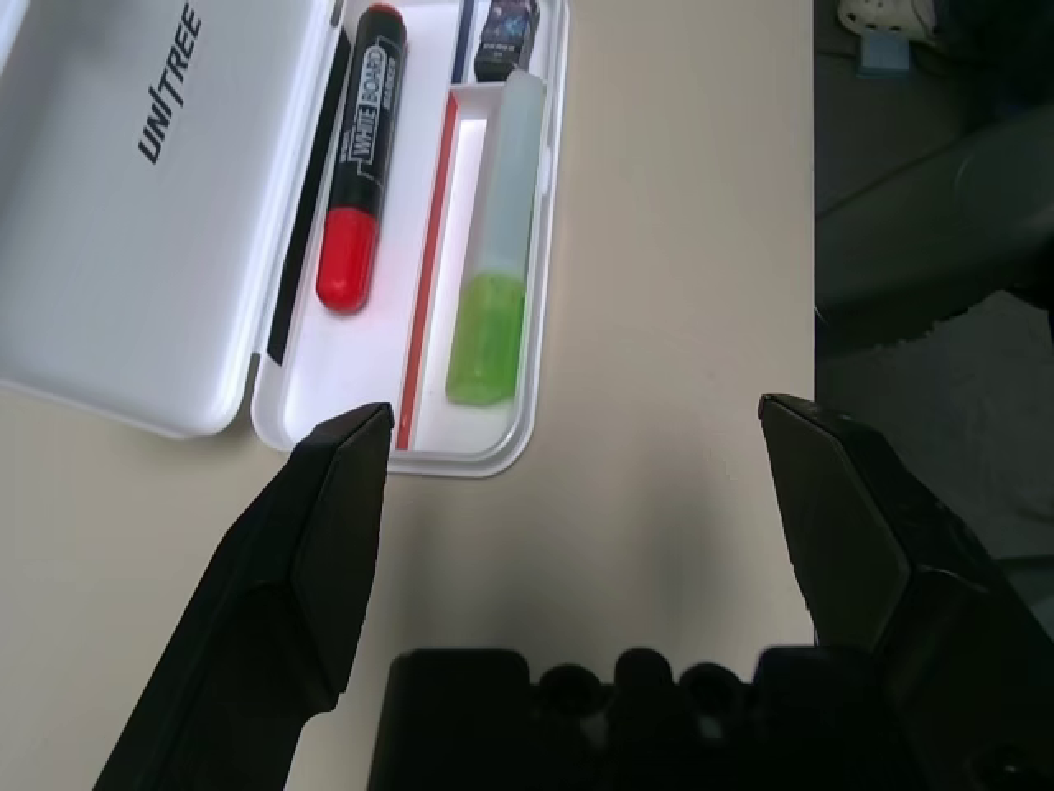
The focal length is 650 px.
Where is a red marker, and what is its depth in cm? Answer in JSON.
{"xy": [368, 127], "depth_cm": 22.6}
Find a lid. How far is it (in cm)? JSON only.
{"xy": [155, 127], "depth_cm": 18.2}
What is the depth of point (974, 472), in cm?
83.9
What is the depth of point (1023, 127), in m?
0.329
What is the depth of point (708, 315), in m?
0.201
